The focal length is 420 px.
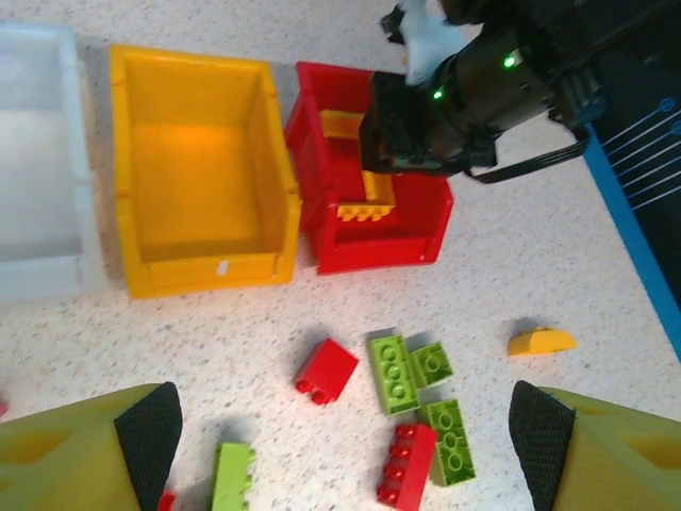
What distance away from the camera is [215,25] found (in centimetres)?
43.9

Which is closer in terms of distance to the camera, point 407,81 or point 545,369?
point 407,81

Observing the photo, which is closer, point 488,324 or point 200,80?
point 200,80

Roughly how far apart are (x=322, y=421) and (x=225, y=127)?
0.277 meters

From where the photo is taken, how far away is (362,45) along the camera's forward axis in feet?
1.680

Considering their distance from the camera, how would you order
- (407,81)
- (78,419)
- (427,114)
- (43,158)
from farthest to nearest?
1. (43,158)
2. (407,81)
3. (427,114)
4. (78,419)

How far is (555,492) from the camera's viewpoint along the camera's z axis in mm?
75

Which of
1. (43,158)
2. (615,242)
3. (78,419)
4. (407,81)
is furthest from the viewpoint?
(615,242)

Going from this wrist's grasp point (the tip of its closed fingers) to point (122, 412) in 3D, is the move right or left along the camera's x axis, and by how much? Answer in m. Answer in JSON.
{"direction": "left", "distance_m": 0.040}

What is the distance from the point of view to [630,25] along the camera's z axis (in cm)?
15.6

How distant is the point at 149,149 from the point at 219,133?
6.5 cm

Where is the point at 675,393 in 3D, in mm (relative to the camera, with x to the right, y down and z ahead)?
(400, 165, 490)

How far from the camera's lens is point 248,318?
0.340m

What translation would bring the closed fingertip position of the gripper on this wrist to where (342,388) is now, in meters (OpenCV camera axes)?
(0.000, 0.067, 0.222)

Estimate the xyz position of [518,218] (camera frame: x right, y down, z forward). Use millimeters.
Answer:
(216, -44, 501)

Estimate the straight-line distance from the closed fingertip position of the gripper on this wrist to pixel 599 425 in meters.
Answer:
0.049

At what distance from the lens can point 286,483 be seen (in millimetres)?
306

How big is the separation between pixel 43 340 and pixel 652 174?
0.736 metres

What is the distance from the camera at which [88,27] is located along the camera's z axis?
1.258 ft

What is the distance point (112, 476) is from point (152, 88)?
1.088ft

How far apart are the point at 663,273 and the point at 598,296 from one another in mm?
161

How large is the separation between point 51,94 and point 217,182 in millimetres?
140

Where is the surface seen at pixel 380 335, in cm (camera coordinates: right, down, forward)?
(3.6, 7.4, 37.8)

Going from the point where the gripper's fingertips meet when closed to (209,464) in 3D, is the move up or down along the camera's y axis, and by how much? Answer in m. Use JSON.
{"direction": "down", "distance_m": 0.115}

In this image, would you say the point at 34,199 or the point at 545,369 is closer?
the point at 34,199

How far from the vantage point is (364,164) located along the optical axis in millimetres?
349

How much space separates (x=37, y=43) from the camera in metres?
0.282
